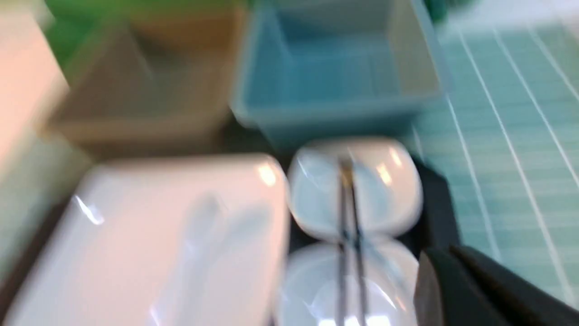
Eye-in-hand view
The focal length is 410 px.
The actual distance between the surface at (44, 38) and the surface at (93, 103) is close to 0.241 metres.
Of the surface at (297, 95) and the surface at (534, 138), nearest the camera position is the surface at (534, 138).
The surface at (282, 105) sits 0.541 metres from the camera.
